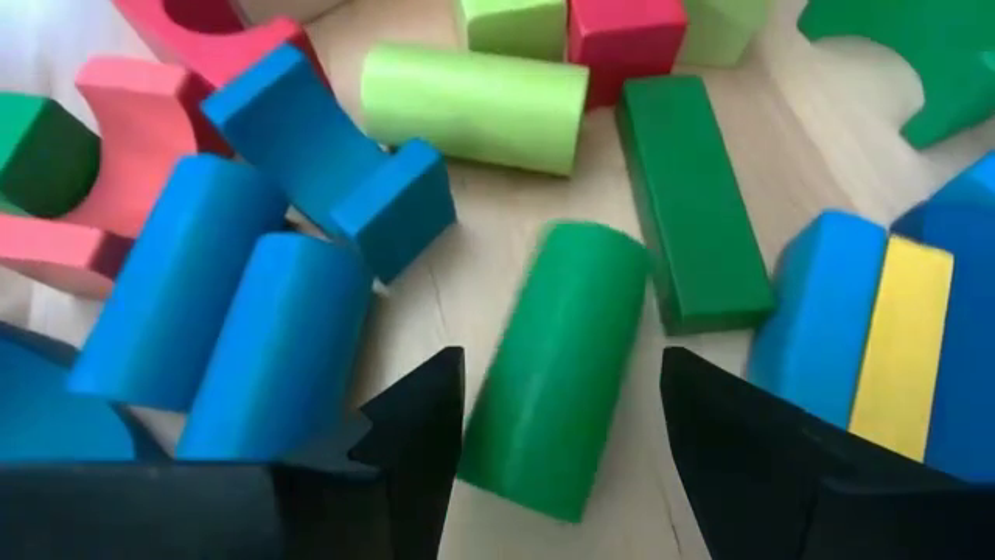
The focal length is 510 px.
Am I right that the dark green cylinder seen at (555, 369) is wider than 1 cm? Yes.
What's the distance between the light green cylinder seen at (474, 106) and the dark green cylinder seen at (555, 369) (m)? 0.071
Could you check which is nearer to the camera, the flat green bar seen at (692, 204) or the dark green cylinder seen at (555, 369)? dark green cylinder
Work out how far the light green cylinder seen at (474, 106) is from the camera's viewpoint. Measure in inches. 5.1
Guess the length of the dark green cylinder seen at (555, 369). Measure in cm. 6.0
